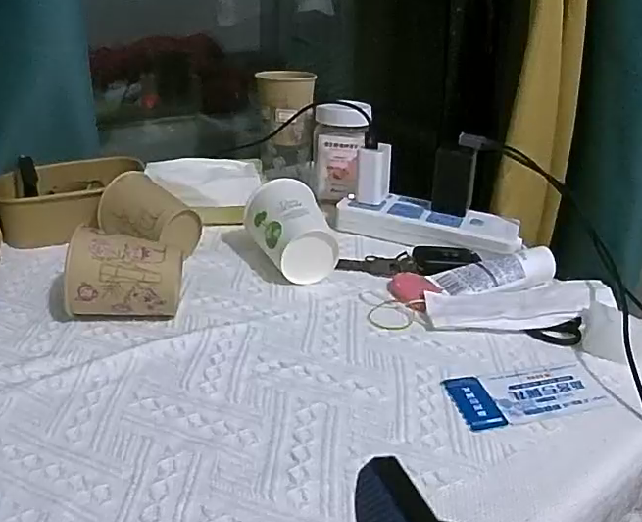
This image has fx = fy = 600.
Prompt: From point (x=303, y=420), how far is point (x=304, y=79) (metres)? Just the number.
Response: 0.454

Prompt: Camera-to-point (x=596, y=221) range (metres)? Just the number.
Response: 0.995

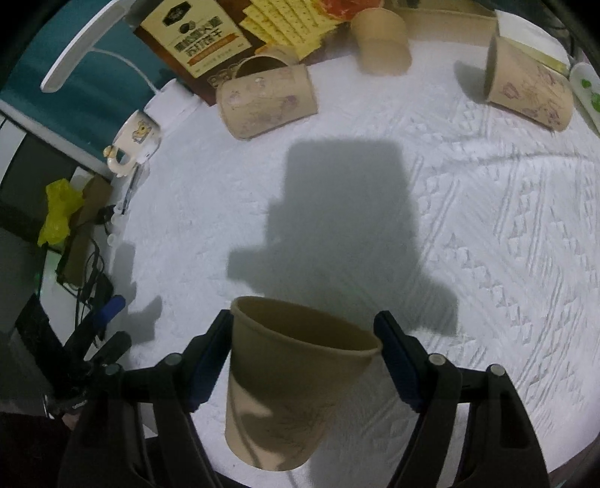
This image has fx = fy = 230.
Prompt: From point (x=341, y=87), how far is point (x=377, y=350) (metres)? Just the number.
Response: 0.249

Prompt: Camera-to-point (x=111, y=281) range (metres)? Just the number.
Response: 0.292

